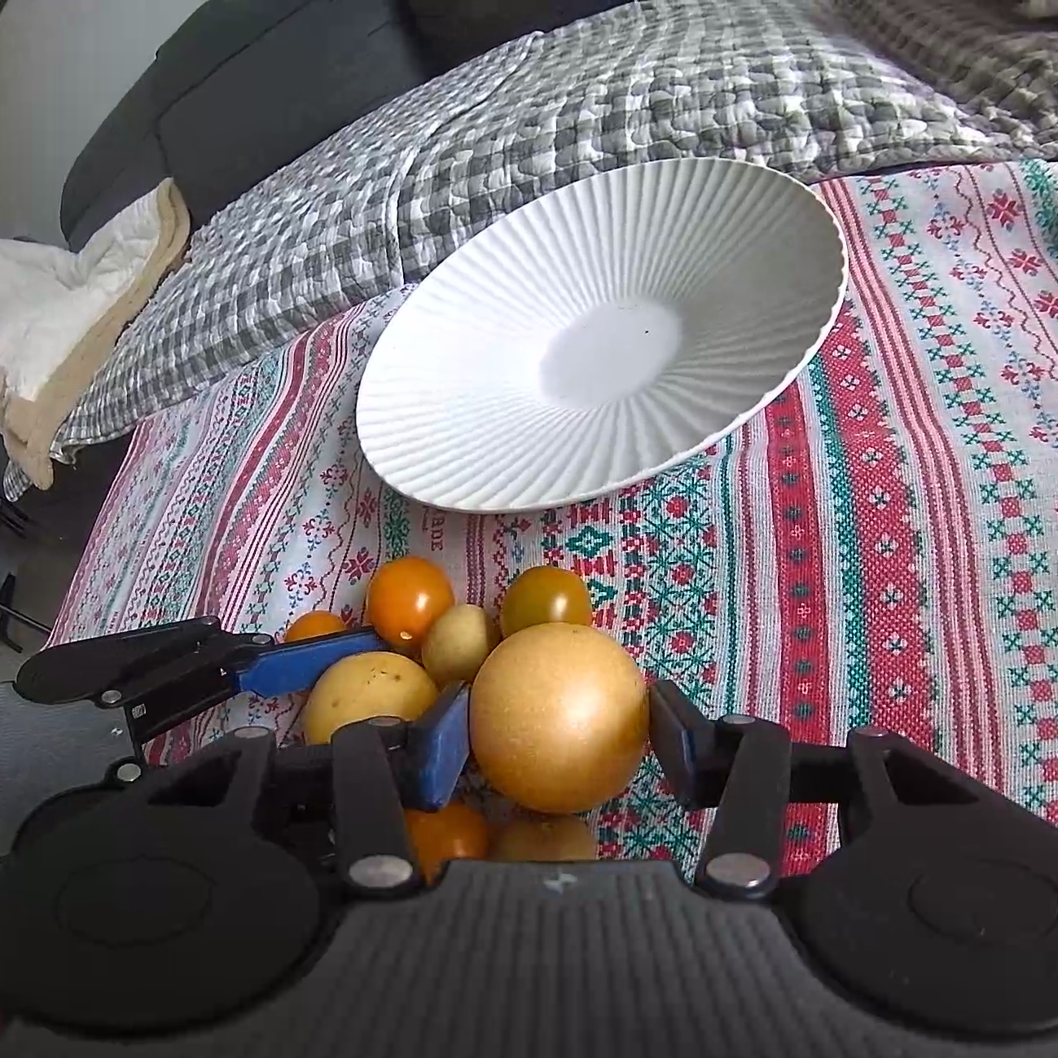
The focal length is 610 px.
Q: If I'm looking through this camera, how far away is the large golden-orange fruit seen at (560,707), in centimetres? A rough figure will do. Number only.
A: 12
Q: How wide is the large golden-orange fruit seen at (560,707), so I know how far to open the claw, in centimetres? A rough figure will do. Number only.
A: 4
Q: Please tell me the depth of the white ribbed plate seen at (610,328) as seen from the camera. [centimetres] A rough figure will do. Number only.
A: 26
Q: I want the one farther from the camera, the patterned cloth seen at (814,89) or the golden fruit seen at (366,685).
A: patterned cloth
